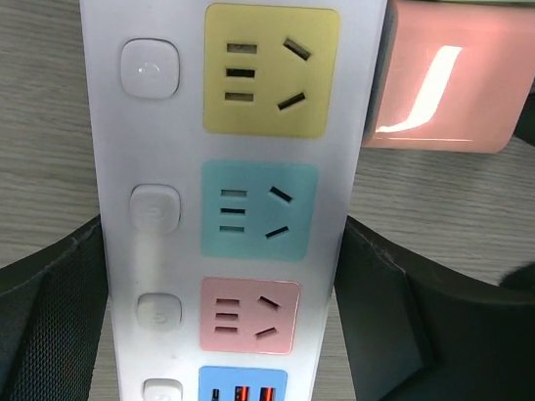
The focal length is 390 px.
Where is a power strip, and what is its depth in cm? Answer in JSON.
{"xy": [230, 45], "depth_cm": 9.9}
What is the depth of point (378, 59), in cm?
10.4
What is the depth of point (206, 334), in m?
0.136
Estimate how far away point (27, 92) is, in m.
0.128
